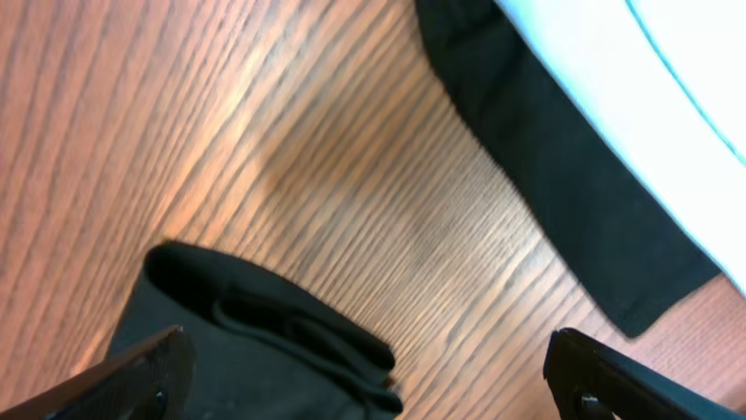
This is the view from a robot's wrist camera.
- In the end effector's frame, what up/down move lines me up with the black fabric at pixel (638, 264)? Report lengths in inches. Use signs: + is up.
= -1.5
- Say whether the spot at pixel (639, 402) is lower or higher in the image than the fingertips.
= lower
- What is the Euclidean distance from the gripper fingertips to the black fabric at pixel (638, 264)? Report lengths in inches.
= 7.0
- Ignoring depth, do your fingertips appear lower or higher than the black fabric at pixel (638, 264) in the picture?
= lower
